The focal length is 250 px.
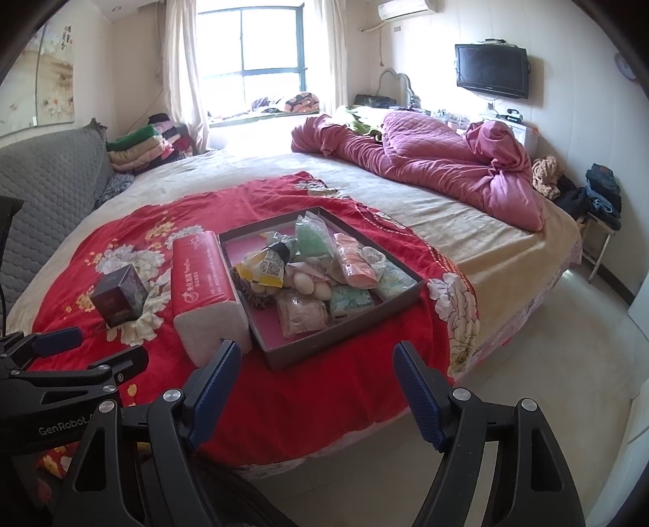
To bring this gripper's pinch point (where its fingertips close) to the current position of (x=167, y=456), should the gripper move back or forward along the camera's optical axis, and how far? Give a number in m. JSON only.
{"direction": "back", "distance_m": 0.082}

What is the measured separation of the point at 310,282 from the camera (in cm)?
29.1

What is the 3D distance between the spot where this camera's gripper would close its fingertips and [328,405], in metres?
0.156

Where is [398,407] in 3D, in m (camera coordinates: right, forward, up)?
(0.100, 0.278, -0.164)

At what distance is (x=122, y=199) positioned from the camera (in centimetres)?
90.9

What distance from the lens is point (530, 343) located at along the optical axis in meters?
0.793

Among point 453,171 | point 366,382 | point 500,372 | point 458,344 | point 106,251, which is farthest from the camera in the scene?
point 500,372

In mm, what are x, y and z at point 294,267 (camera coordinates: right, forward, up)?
(-30, 303, 13)

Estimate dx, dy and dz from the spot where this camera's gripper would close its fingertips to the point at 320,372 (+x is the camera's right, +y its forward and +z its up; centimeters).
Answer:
(-0.1, 13.1, -6.6)

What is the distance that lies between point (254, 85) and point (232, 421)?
396.1 centimetres

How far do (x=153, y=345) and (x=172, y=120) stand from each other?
2800mm

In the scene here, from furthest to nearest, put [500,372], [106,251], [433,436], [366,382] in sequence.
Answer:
[500,372] → [106,251] → [366,382] → [433,436]

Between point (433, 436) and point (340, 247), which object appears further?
point (340, 247)

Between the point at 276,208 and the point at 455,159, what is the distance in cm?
66.6

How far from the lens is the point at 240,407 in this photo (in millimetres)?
231

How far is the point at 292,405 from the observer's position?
0.235m

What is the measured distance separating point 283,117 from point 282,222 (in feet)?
9.412

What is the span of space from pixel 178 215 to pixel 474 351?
31.88 inches

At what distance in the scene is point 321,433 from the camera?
0.810ft

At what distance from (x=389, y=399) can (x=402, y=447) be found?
19.98 inches

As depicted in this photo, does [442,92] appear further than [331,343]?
Yes

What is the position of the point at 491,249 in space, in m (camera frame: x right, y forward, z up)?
(0.348, 0.420, 0.057)

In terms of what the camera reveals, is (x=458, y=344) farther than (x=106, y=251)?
No

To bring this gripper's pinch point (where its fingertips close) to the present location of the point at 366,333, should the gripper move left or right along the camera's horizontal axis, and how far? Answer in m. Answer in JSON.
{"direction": "right", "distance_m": 0.055}

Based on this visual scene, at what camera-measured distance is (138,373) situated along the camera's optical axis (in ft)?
0.401

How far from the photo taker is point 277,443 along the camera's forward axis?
0.738 ft

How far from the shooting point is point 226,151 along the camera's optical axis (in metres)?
1.614
